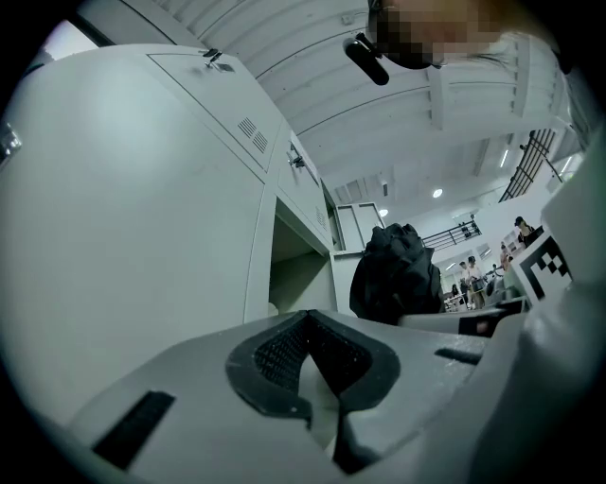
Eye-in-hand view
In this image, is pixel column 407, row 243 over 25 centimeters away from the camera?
No.
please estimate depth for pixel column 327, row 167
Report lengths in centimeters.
167.6
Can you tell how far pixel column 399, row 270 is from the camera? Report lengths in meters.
0.133
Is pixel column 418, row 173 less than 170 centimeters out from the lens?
No.
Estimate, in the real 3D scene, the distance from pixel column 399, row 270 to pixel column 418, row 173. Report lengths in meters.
5.546
